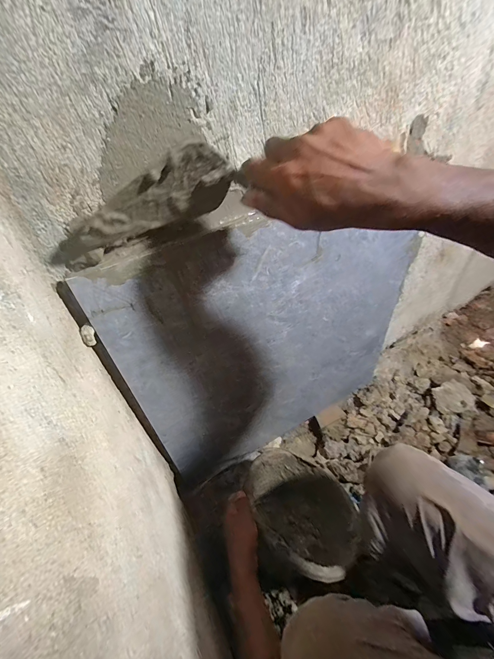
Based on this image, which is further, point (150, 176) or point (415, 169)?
point (150, 176)

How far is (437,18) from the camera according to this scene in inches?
14.40

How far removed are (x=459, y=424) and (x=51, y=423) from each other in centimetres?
95.2

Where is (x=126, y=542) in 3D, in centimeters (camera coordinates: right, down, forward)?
(-9.6, 17.0, 23.2)

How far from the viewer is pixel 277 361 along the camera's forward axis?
58.3 centimetres

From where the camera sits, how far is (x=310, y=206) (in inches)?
9.33

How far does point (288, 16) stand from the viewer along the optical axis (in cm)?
29.2

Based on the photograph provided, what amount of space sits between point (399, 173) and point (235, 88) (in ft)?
0.671

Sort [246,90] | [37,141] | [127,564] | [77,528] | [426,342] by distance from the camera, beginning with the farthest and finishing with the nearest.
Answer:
[426,342] > [246,90] > [37,141] > [127,564] > [77,528]

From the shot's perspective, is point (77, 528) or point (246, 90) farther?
point (246, 90)

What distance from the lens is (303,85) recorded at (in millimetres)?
336

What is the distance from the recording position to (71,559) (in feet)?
0.491

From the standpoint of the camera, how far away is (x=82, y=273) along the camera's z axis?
1.020 feet

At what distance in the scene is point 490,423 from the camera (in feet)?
2.642

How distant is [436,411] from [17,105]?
106.5 cm

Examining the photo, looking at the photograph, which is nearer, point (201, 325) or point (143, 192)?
point (143, 192)

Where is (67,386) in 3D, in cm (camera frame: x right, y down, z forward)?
(-15.2, 4.8, 24.5)

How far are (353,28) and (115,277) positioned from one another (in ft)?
1.278

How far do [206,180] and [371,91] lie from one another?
28.0cm

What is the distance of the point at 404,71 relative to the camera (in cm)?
38.7

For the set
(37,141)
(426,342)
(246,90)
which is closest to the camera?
(37,141)

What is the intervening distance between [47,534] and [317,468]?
2.029 ft

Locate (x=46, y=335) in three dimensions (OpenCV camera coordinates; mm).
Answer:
(-168, 5, 244)
